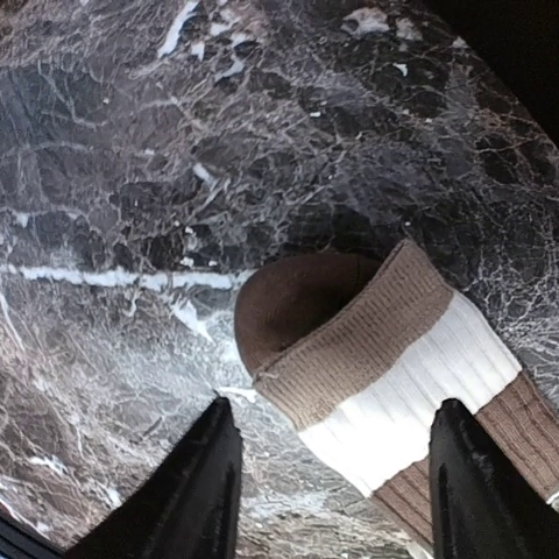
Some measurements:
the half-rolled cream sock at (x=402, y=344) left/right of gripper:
right
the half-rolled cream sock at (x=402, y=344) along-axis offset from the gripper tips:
1.8 in
